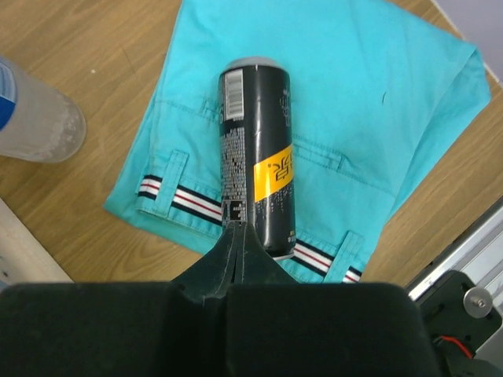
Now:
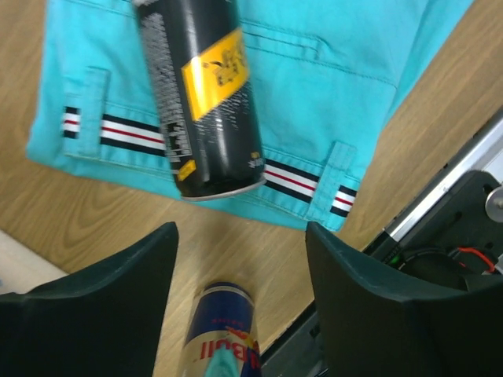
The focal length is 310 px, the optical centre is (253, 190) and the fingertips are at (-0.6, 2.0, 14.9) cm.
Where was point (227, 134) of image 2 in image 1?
[275, 215]
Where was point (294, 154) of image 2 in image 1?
[315, 236]
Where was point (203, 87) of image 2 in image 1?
[265, 180]
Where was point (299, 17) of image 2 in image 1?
[330, 139]
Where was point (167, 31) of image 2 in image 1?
[245, 139]
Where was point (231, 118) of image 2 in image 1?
[280, 203]
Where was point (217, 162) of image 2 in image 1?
[265, 234]
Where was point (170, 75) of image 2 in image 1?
[243, 167]
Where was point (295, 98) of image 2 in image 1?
[321, 195]
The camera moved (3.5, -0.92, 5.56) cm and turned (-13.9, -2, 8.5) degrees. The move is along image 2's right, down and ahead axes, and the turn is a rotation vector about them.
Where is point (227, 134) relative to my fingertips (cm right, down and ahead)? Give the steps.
Same point in image 1: (275, 215)
Lens distortion: small
Corrected for the turn = (275, 215) rotated by (13.9, 2, -8.5) degrees = (284, 135)
Shift in x = 284 - 227 = 57 px
Pixels from centre = 284 - 253 = 31 px
Depth = (focal length · move right - pixels from centre · move ahead) / shift = (310 · 3.5 - 31 · 5.56) / 57 = (1085 - 172.36) / 57 = 912.64 / 57 = 16.0 cm
Right of the camera = (x - centre x) · depth / focal length = (227 - 253) · 16.0 / 310 = -1.3 cm
Down from the camera = (y - centre y) · depth / focal length = (134 - 190) · 16.0 / 310 = -2.9 cm
From the fingertips = (right, down, depth) - fingertips = (-1.3, -2.9, 16.0) - (-0.6, 2.0, 14.9) = (-0.7, -4.9, 1.1) cm
Between the fingers? no
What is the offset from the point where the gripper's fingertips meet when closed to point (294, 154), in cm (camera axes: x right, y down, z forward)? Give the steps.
Same point in image 1: (315, 236)
Lens distortion: small
Corrected for the turn = (315, 236) rotated by (13.9, 2, -8.5) degrees = (327, 150)
Shift in x = 327 - 294 = 33 px
Pixels from centre = 327 - 253 = 74 px
Depth = (focal length · move right - pixels from centre · move ahead) / shift = (310 · 3.5 - 74 · 5.56) / 33 = (1085 - 411.44) / 33 = 673.56 / 33 = 20.4 cm
Right of the camera = (x - centre x) · depth / focal length = (294 - 253) · 20.4 / 310 = 2.7 cm
Down from the camera = (y - centre y) · depth / focal length = (154 - 190) · 20.4 / 310 = -2.4 cm
From the fingertips = (right, down, depth) - fingertips = (2.7, -2.4, 20.4) - (-0.6, 2.0, 14.9) = (3.3, -4.4, 5.5) cm
Between the fingers? no
